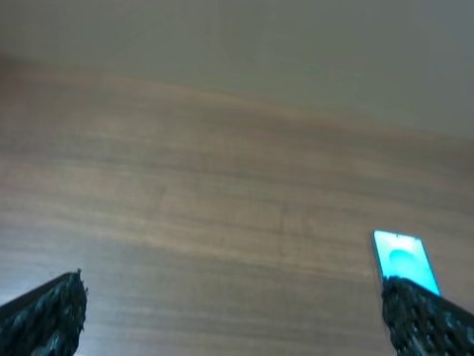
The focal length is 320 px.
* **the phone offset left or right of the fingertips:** Right 20.8 centimeters.
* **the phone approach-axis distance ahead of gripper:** 25.8 centimeters.
